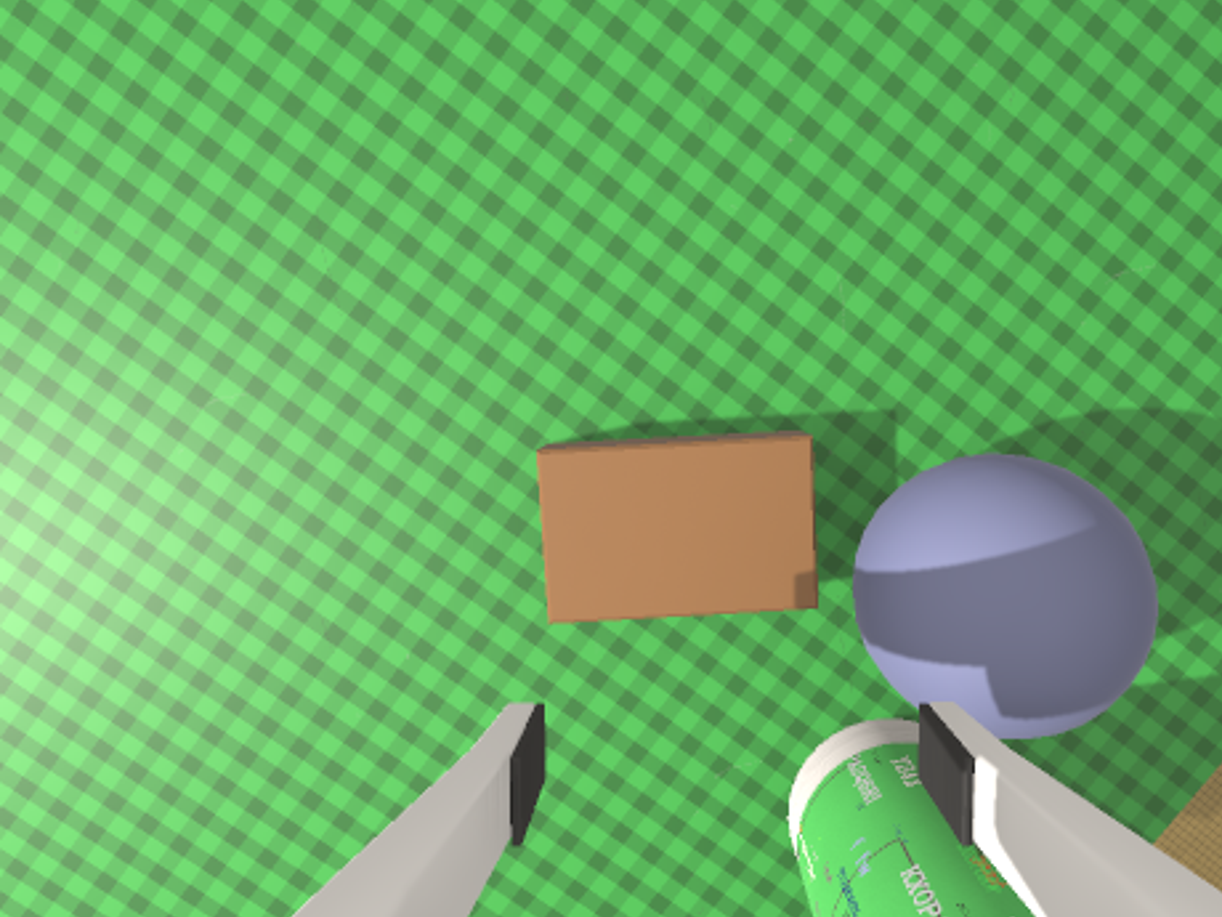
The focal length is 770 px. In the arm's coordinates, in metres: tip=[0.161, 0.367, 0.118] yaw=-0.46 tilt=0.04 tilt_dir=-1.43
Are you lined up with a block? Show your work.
Block: pixel (678, 527)
Where the gripper would land: (707, 616)
Gap right in the picture ≈ -0.008 m
Gap up in the picture ≈ 0.030 m
Picture right, in the arm's axes = (cos(yaw), sin(yaw)) = (cos(-0.46), sin(-0.46)) = (0.896, -0.444)
Picture up, in the arm's axes = (-sin(yaw), cos(yaw)) = (0.444, 0.896)
Move = gap right × picture right + gap up × picture up = -0.008 × (0.896, -0.444) + 0.030 × (0.444, 0.896) = (0.006, 0.030) m
Goal = tip + move = (0.161, 0.367) + (0.006, 0.030) = (0.167, 0.397) m
Distance to move = √(0.006² + 0.030²) = 0.031 m
Lined up (within 0.02 m)? 0.031 ≥ 0.02, so no
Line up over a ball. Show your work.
Ball: pixel (1005, 594)
Where the gripper would land: (707, 616)
Gap right in the picture ≈ 0.056 m
Gap up in the picture ≈ 0.024 m
Picture right, in the arm's axes = (cos(yaw), sin(yaw)) = (cos(-0.46), sin(-0.46)) = (0.896, -0.444)
Picture up, in the arm's axes = (-sin(yaw), cos(yaw)) = (0.444, 0.896)
Move = gap right × picture right + gap up × picture up = 0.056 × (0.896, -0.444) + 0.024 × (0.444, 0.896) = (0.061, -0.003) m
Goal = tip + move = (0.161, 0.367) + (0.061, -0.003) = (0.222, 0.364) m
Distance to move = √(0.061² + (-0.003)²) = 0.061 m
Already lined up (within 0.02 m)? 0.061 ≥ 0.02, so no
